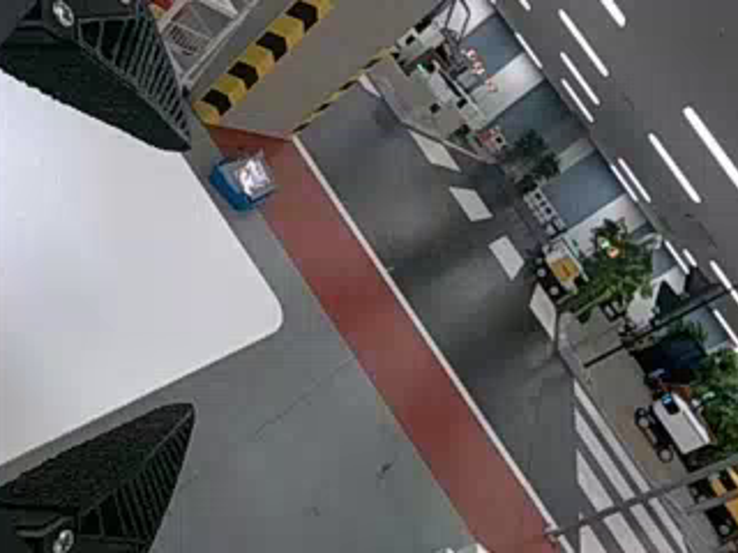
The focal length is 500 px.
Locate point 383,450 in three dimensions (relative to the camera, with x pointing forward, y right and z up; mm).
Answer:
(2017, 62, -701)

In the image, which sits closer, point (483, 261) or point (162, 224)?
point (162, 224)

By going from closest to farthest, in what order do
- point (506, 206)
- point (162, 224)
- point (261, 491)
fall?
point (162, 224) → point (261, 491) → point (506, 206)

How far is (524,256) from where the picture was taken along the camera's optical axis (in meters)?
8.32

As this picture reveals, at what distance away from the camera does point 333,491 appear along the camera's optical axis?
1655 millimetres

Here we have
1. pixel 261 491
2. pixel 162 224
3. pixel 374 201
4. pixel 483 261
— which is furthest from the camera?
pixel 483 261

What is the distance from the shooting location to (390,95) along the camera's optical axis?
22.204 ft

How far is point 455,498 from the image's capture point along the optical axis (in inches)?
87.73

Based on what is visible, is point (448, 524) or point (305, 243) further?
point (305, 243)

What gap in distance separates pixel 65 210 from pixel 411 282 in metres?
3.06

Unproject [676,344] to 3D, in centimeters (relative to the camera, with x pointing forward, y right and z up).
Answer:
(963.7, 613.3, -135.5)

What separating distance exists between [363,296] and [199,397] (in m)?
1.32

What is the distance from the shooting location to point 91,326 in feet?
1.19

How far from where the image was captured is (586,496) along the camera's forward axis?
3697 mm

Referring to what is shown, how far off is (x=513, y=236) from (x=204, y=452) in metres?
7.86

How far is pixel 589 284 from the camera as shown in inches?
324.32

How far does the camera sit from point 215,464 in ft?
4.49

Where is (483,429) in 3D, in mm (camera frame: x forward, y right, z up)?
(2906, 671, -899)

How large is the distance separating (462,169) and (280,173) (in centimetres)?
631.6

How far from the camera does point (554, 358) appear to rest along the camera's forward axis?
18.592ft

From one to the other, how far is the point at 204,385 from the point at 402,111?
6007 mm

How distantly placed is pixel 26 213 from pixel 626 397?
28.381 feet

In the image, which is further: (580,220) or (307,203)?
(580,220)
